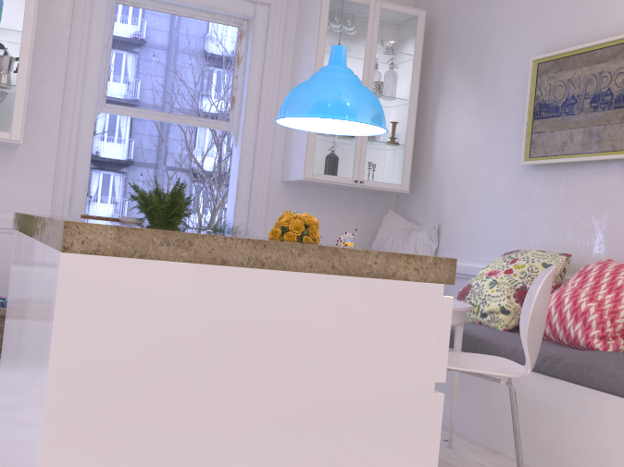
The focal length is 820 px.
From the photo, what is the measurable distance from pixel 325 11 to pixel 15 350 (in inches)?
167

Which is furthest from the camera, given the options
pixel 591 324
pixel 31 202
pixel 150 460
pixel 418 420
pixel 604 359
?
pixel 31 202

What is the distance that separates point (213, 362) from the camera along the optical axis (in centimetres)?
124

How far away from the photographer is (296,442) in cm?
130

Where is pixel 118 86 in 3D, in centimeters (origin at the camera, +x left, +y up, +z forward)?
(132, 100, 551)

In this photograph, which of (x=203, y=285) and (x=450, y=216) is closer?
(x=203, y=285)

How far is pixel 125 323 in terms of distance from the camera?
1.19 metres

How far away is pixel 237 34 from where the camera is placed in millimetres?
5831

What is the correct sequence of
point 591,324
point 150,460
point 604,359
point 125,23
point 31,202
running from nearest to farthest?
point 150,460, point 604,359, point 591,324, point 31,202, point 125,23

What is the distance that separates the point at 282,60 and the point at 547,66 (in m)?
1.95

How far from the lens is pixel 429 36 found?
600 centimetres

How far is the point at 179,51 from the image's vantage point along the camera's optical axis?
18.6 ft

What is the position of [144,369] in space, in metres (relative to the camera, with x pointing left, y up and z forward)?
(0.24, -0.20, 1.20)

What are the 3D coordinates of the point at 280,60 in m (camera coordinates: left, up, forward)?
(0.22, 1.23, 5.79)

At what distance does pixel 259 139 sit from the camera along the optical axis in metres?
5.77

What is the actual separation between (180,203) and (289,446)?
3781mm

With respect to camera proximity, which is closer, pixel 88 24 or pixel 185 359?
pixel 185 359

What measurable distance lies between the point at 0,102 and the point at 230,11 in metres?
1.76

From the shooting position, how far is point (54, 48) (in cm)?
519

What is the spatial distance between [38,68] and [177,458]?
445 centimetres

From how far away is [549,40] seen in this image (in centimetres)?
475

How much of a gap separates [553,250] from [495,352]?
1104mm
